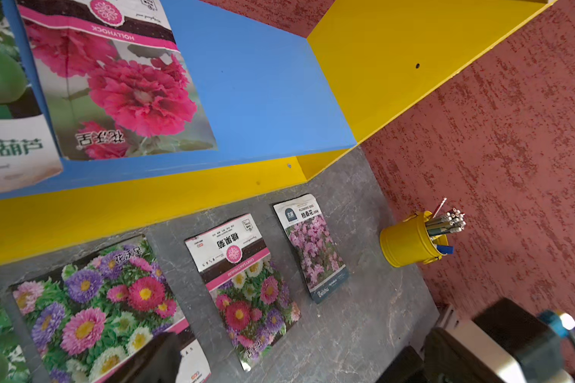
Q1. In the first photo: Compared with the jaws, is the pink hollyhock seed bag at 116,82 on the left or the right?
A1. Left

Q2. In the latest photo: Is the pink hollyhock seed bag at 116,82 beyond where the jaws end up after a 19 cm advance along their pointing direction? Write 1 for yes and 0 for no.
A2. 0

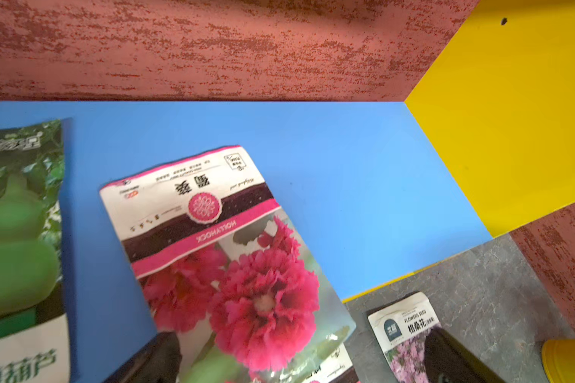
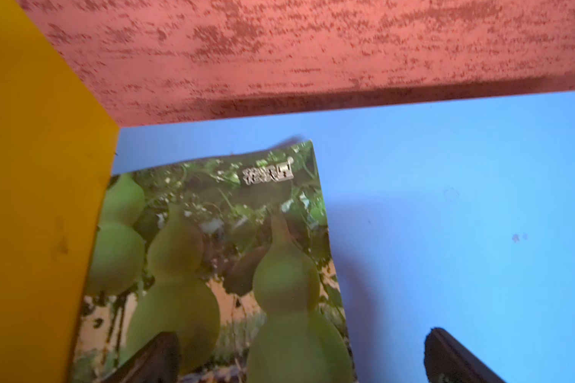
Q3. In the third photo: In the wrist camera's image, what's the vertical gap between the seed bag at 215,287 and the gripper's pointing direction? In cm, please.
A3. Up: 0.3 cm

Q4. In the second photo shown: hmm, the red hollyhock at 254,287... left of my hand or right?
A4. Left

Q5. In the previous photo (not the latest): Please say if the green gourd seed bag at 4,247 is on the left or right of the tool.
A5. Left

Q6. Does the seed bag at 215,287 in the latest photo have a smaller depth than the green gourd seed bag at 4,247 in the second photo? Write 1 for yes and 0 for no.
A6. 1

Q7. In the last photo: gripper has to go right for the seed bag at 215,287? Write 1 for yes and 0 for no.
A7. 0

